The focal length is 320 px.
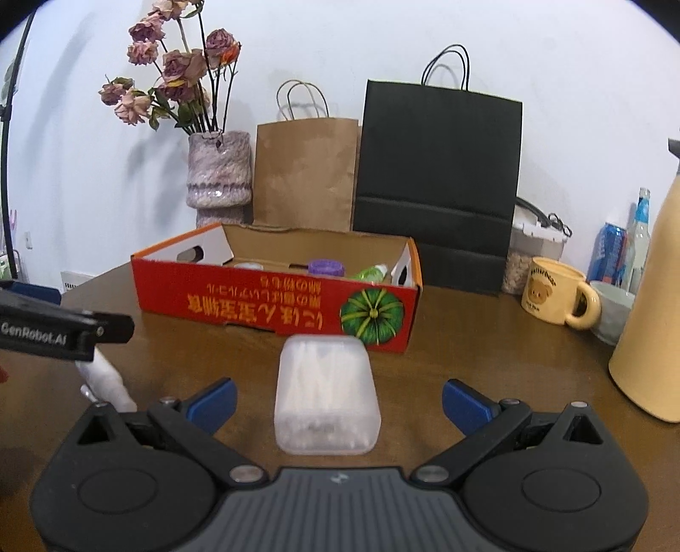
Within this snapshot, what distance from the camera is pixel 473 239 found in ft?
1.500

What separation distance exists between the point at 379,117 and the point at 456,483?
19.61 inches

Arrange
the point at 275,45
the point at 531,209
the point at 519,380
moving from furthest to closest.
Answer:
the point at 275,45
the point at 531,209
the point at 519,380

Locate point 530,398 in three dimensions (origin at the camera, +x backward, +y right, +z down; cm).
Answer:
(-24.2, 17.2, 8.3)

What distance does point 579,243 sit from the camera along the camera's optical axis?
0.510 meters

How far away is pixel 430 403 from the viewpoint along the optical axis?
0.779 ft

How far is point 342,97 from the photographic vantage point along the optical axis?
0.513 m

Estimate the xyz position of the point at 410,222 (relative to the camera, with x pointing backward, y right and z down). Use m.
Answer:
(-0.474, 0.108, -0.133)

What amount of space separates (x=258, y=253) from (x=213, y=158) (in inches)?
7.87

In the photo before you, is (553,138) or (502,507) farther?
(553,138)

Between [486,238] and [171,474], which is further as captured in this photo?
[486,238]

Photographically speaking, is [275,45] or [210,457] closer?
[210,457]

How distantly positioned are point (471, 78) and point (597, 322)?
0.479 metres

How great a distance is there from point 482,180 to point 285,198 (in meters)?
0.343

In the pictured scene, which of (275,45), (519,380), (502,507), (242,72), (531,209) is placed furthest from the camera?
(242,72)

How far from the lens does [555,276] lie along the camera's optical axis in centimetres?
37.2

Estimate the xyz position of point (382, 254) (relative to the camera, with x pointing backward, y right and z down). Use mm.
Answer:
(-490, 64, -82)

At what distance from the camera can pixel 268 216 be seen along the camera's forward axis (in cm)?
58.0

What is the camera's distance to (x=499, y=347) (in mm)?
324

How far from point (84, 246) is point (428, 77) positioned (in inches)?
45.16

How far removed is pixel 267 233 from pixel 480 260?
351mm

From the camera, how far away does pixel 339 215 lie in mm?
534

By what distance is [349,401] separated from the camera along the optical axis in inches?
7.11
